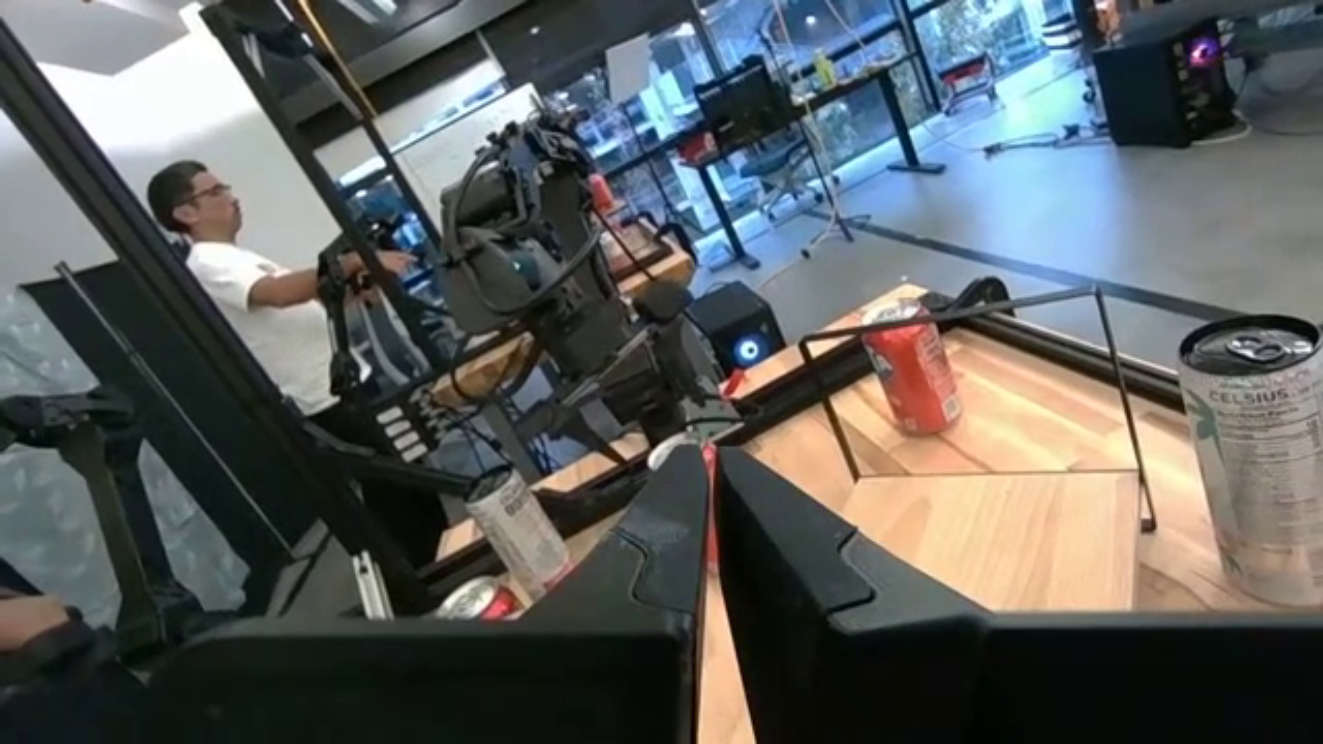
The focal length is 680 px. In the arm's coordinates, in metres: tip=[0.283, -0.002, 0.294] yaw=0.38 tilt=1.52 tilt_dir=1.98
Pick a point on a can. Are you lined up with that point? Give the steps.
Can: pixel (1251, 360)
Where the gripper would land if it went straight down: below the picture
Gap right in the picture ≈ 0.211 m
Gap up in the picture ≈ 0.187 m
Picture right, in the arm's axes = (cos(yaw), sin(yaw)) = (cos(0.38), sin(0.38)) = (0.929, 0.371)
Picture up, in the arm's axes = (-sin(yaw), cos(yaw)) = (-0.371, 0.929)
Move = gap right × picture right + gap up × picture up = 0.211 × (0.929, 0.371) + 0.187 × (-0.371, 0.929) = (0.127, 0.252) m
Target = tip + move = (0.283, -0.002) + (0.127, 0.252) = (0.410, 0.250) m
Distance to move = √(0.127² + 0.252²) = 0.282 m
Lined up (within 0.02 m)? 0.282 ≥ 0.02, so no
